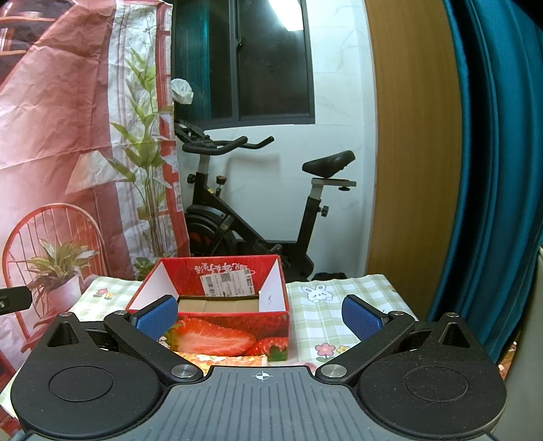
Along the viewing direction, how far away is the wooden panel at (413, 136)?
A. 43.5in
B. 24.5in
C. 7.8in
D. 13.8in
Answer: B
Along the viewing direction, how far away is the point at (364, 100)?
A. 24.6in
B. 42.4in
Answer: B
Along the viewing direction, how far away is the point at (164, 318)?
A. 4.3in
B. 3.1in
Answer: A
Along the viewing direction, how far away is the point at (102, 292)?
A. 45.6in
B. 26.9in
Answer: B
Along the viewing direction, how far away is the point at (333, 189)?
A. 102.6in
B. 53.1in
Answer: B
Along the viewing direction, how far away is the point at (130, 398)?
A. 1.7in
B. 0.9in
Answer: A
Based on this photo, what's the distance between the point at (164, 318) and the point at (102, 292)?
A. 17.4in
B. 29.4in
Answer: B
